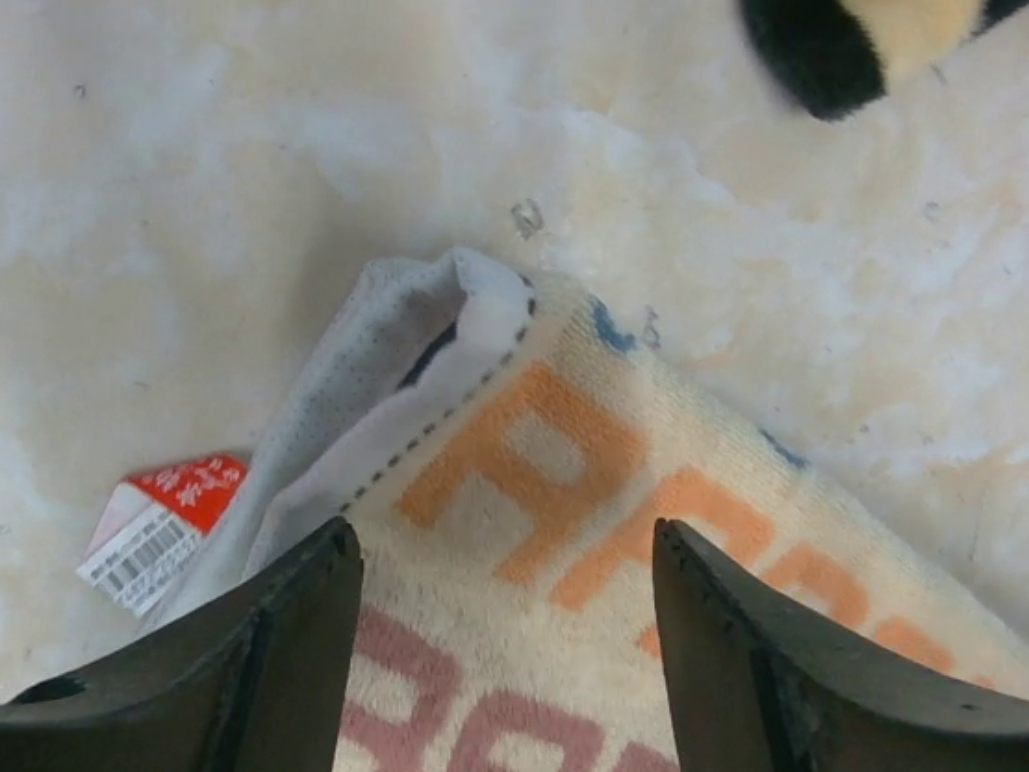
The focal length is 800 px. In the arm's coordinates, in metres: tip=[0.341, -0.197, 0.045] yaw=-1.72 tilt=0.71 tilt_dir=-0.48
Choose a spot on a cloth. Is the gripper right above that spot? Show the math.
Cloth: pixel (488, 424)
Spot straight below the gripper: (488, 522)
Offset right in the picture ≈ -0.001 m
Offset up in the picture ≈ 0.021 m
Picture right, in the arm's axes = (cos(yaw), sin(yaw)) = (cos(-1.72), sin(-1.72)) = (-0.149, -0.989)
Picture up, in the arm's axes = (-sin(yaw), cos(yaw)) = (0.989, -0.149)
Move = offset right × picture right + offset up × picture up = -0.001 × (-0.149, -0.989) + 0.021 × (0.989, -0.149) = (0.021, -0.002) m
Target = tip + move = (0.341, -0.197) + (0.021, -0.002) = (0.362, -0.199) m
Length of the move = √(0.021² + (-0.002)²) = 0.021 m
Lined up (within 0.02 m)? 0.021 ≥ 0.02, so no
